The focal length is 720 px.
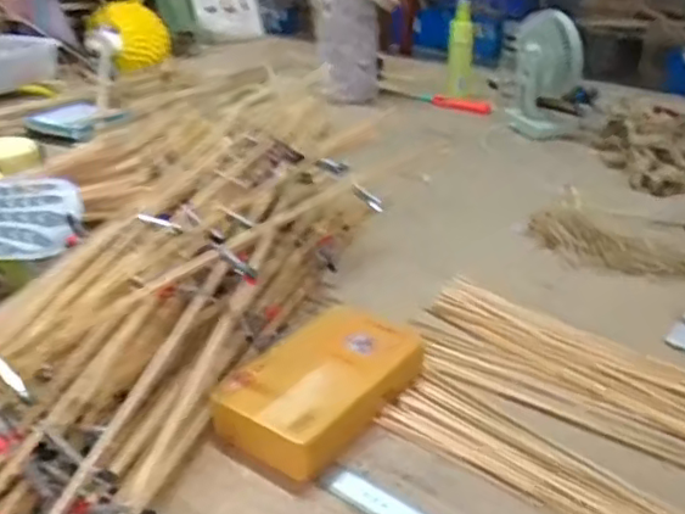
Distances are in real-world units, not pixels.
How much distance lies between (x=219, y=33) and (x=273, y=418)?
5.294 ft

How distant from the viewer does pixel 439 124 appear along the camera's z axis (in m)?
1.42

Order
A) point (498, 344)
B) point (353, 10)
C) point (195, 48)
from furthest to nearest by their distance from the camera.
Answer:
point (195, 48) > point (353, 10) > point (498, 344)

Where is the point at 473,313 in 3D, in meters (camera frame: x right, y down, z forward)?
(0.139, 0.060, 0.758)

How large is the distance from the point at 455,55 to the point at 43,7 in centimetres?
92.5

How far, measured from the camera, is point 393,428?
61.1cm

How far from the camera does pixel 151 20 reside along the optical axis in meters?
1.72

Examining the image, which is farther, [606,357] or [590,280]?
[590,280]

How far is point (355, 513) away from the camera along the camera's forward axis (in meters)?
0.53

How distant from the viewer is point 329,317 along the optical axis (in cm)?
70.9

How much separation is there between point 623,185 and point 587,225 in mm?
232

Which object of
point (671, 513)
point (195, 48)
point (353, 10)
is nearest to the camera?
point (671, 513)

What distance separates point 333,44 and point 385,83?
20.9 cm

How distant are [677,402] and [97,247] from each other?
52.5 centimetres

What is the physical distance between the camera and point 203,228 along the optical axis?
631 mm

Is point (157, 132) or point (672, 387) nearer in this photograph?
point (672, 387)

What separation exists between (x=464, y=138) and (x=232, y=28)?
3.196 feet

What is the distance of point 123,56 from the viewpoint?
5.590ft

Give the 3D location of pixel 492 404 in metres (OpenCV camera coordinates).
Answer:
(0.133, 0.131, 0.638)

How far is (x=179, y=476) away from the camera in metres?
0.56

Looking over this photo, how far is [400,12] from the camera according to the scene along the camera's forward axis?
223.1 centimetres

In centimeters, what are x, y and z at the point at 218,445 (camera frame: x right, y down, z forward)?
(-10.0, 15.2, 58.8)

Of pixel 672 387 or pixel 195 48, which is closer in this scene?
pixel 672 387
